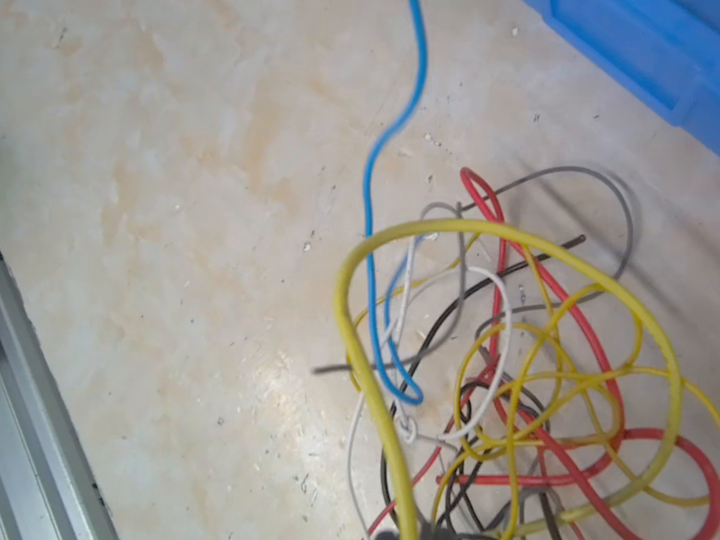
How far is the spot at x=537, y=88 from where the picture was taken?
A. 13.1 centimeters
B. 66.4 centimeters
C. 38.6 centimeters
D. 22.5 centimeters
D.
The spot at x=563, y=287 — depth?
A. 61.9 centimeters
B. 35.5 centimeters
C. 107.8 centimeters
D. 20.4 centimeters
D.
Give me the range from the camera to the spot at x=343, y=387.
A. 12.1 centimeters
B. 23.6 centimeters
B.
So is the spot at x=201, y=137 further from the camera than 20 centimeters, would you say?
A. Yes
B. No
A.
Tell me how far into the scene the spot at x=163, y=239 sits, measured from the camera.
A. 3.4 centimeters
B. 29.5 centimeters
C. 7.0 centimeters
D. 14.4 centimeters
B.
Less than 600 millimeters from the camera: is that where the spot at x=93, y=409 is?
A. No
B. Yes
B.
